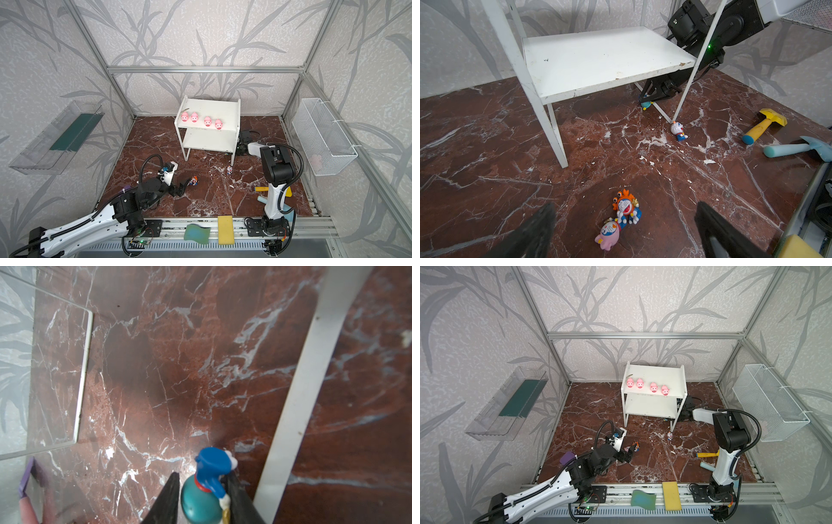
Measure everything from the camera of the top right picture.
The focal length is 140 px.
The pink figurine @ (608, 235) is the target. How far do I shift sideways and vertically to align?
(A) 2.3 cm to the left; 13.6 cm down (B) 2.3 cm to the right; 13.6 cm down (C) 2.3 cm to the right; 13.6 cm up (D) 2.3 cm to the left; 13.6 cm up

A

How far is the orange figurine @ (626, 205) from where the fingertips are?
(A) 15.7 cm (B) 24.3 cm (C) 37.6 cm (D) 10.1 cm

A

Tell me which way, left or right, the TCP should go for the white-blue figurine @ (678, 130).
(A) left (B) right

B

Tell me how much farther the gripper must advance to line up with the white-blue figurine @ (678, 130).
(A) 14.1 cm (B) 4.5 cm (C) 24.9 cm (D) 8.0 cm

C

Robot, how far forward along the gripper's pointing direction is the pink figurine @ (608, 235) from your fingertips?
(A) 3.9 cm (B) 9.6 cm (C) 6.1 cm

C

